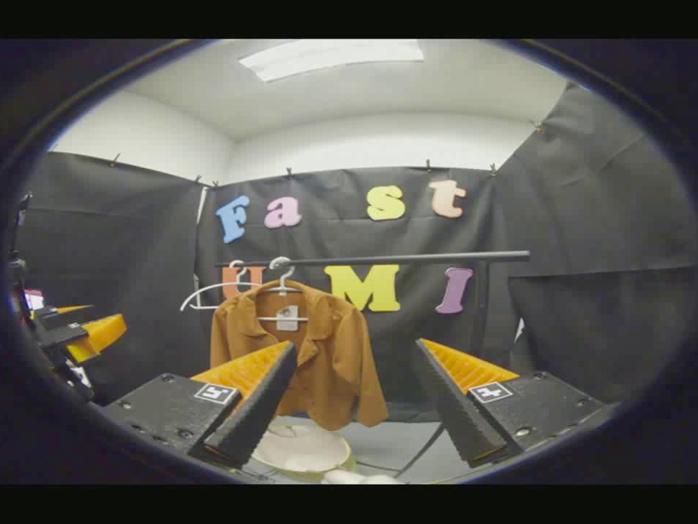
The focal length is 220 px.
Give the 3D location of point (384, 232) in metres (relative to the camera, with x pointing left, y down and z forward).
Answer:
(-0.166, -0.160, 1.031)

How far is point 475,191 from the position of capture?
0.86 metres

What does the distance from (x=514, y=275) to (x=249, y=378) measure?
3.154 ft

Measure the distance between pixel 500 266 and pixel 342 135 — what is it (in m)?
1.43

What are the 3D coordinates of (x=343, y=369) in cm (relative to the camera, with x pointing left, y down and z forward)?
(1.5, 30.4, 49.4)

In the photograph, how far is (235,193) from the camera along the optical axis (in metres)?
1.19

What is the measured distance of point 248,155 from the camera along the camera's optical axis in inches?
61.12

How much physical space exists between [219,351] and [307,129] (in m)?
1.80

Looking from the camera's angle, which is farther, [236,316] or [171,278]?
[171,278]

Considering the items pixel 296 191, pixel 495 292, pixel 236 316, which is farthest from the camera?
pixel 296 191

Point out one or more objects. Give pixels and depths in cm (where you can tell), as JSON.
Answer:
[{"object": "brown short-sleeved shirt", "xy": [322, 356], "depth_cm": 51.6}, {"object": "empty white hanger", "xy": [225, 287]}, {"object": "black rail", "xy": [379, 260]}, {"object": "floor", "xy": [395, 440]}, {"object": "round white hamper", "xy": [304, 451]}]

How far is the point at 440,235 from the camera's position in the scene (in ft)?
3.07

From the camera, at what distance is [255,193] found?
1.17 meters

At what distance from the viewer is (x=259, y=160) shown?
59.73 inches

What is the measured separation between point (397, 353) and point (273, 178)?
4.218ft

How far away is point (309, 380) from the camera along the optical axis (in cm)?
51.0

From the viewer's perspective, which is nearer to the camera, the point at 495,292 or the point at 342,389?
the point at 342,389

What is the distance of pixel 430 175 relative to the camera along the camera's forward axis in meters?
0.97
